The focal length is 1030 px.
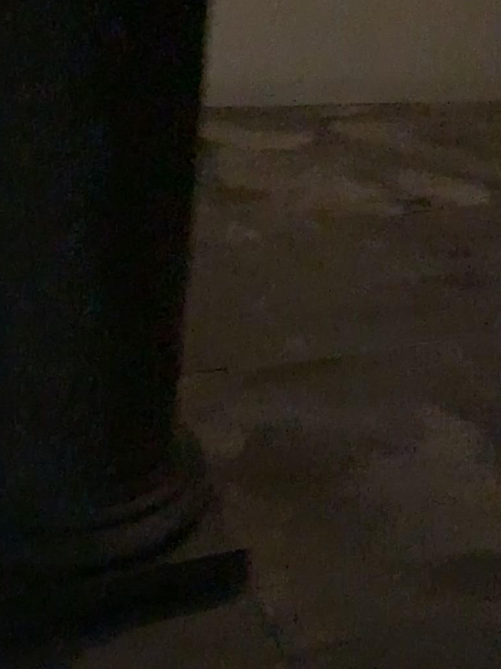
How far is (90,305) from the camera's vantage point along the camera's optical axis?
1724 millimetres

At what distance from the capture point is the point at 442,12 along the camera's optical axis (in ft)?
16.3

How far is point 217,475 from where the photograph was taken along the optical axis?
2.38 m

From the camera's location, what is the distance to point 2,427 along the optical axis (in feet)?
6.08

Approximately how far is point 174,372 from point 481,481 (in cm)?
85

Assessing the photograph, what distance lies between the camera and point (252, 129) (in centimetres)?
461

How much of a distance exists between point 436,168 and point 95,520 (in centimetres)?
293

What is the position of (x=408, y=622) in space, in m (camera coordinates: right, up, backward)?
(0.31, -0.57, -2.03)

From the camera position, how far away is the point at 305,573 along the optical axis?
211 cm

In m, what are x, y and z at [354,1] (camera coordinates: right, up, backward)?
(0.47, 1.51, -4.77)

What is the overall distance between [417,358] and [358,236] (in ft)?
2.74

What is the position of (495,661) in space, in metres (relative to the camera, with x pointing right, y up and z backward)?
(0.48, -0.63, -1.96)

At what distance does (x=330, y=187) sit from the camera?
4067 millimetres

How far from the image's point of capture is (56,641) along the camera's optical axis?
6.25 ft

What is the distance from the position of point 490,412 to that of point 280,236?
1144 mm

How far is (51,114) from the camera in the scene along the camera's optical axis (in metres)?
1.57
